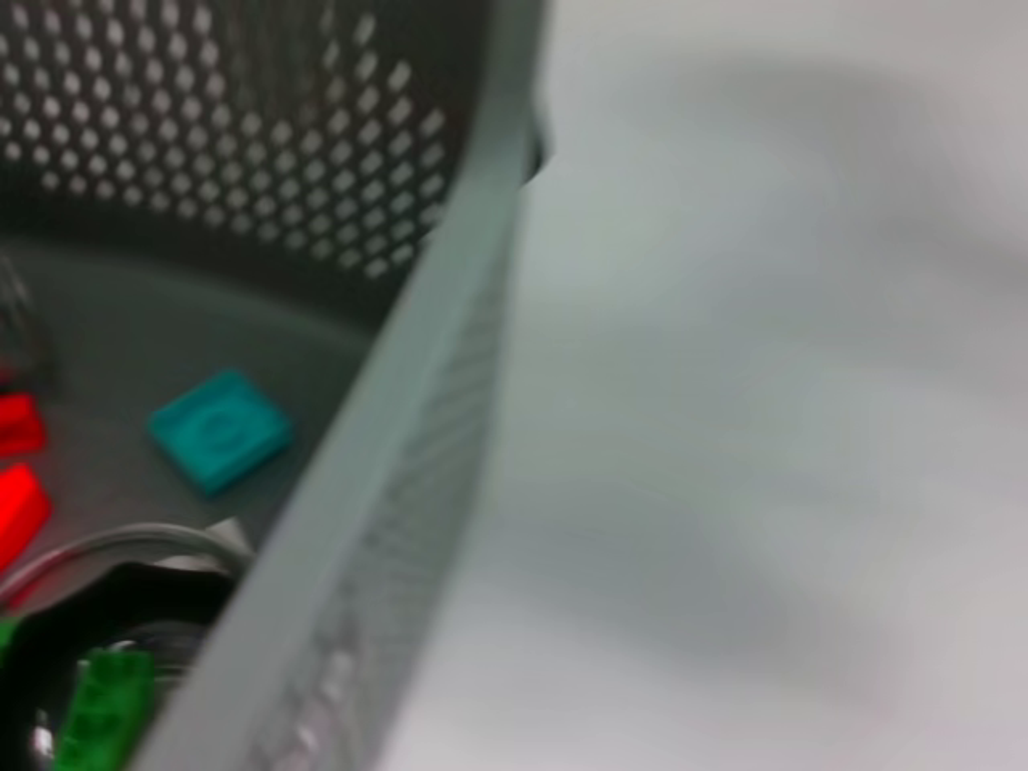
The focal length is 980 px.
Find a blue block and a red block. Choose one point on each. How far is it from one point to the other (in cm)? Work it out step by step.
Blue block: at (219, 429), depth ~ 30.7 cm
Red block: at (26, 497), depth ~ 28.6 cm
Offset across the image ~ 5.3 cm
Depth offset = 30.7 - 28.6 = 2.1 cm
Distance = sqrt(offset across the image**2 + depth offset**2) = sqrt(5.3**2 + 2.1**2) = 5.7 cm
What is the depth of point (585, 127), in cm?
40.7
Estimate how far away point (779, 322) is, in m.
0.35
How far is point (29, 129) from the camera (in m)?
0.32
